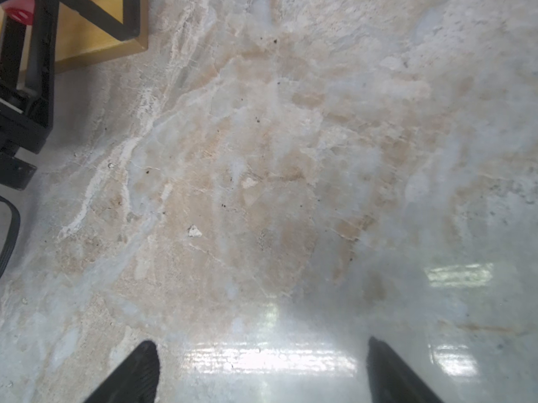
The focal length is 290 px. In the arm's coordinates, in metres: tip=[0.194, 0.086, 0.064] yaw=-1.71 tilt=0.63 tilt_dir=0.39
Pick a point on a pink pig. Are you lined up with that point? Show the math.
Pink pig: pixel (18, 8)
Where the gripper would land if it went straight down: (297, 306)
Error right in the picture: about -0.153 m
Error up in the picture: about 0.156 m
Picture right, in the arm's axes = (cos(yaw), sin(yaw)) = (cos(-1.71), sin(-1.71)) = (-0.139, -0.990)
Picture up, in the arm's axes = (-sin(yaw), cos(yaw)) = (0.990, -0.139)
Move = error right * picture right + error up * picture up = -0.153 * (-0.139, -0.990) + 0.156 * (0.990, -0.139) = (0.176, 0.130) m
Target = tip + move = (0.194, 0.086) + (0.176, 0.130) = (0.370, 0.216) m
Distance to move = sqrt(0.176^2 + 0.130^2) = 0.219 m
Lined up (within 0.02 m)? 0.219 >= 0.02, so no
